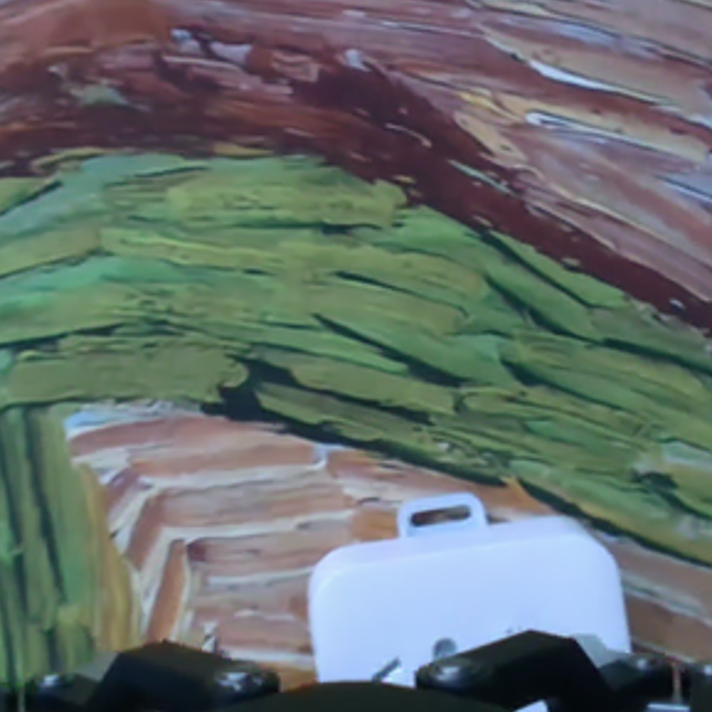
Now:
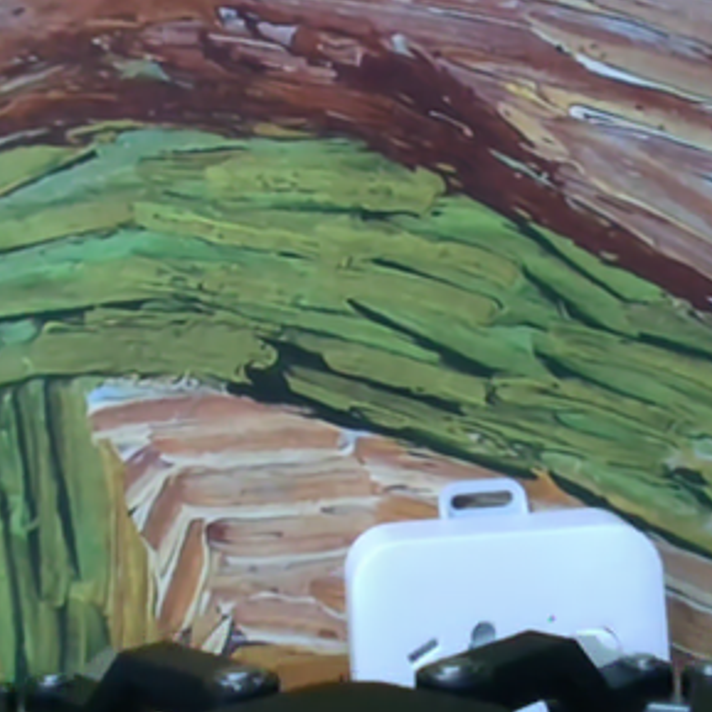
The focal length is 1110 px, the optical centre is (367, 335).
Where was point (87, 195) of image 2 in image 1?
[55, 224]
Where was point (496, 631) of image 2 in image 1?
[459, 646]
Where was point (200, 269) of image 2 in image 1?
[168, 292]
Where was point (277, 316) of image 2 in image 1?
[245, 334]
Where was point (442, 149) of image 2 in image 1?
[400, 160]
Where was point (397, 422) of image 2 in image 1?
[368, 435]
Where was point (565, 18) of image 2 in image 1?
[518, 25]
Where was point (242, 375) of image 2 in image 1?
[215, 395]
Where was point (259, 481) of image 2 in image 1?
[234, 498]
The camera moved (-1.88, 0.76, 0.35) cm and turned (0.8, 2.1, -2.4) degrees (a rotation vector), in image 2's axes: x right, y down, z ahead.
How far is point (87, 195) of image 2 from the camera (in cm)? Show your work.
In image 1: (55, 224)
Lens distortion: small
Without the rotation = (55, 224) rotated by (-0.8, -2.1, 2.4) degrees = (16, 225)
Shift in x = 16 − 87 = -71 px
Pixels from centre = 16 − 367 = -351 px
Depth = (focal length × move right − pixels from centre × move ahead) / shift = (1110 × (-1.88) − (-351) × 0.35) / (-71) = (-2086.8 − (-122.85)) / (-71) = -1963.95 / (-71) = 27.7 cm
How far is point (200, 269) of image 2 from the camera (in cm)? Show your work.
In image 1: (168, 292)
Lens distortion: small
Without the rotation = (168, 292) rotated by (-0.8, -2.1, 2.4) degrees = (128, 298)
Shift in x = 128 − 200 = -72 px
Pixels from centre = 128 − 367 = -239 px
Depth = (focal length × move right − pixels from centre × move ahead) / shift = (1110 × (-1.88) − (-239) × 0.35) / (-72) = (-2086.8 − (-83.65)) / (-72) = -2003.15 / (-72) = 27.8 cm
